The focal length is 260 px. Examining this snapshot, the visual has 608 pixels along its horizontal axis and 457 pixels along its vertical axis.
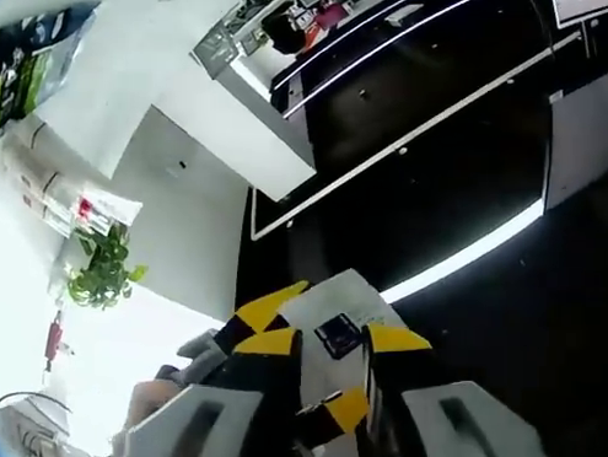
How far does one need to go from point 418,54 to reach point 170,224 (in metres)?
4.35

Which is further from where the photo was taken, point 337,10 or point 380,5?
point 380,5

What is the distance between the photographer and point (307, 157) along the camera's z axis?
3.33m

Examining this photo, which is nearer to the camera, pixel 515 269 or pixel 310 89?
pixel 515 269

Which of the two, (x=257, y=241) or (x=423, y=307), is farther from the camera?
(x=257, y=241)

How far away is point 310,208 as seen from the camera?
3.30 metres

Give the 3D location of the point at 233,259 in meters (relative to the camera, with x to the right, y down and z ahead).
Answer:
(-0.951, 0.428, 3.412)

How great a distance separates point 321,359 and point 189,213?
331.3 cm

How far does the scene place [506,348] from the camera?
1.40 metres

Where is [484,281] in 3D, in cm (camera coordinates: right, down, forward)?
(147.2, 47.7, 173.7)

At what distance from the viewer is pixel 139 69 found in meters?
0.42

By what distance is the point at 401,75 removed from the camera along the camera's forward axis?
3.24 m

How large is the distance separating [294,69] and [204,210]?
4.56m

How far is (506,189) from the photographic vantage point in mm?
1784

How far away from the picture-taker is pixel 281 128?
3094 millimetres

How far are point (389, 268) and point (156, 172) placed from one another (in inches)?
114.42

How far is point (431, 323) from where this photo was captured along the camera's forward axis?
192.7 cm
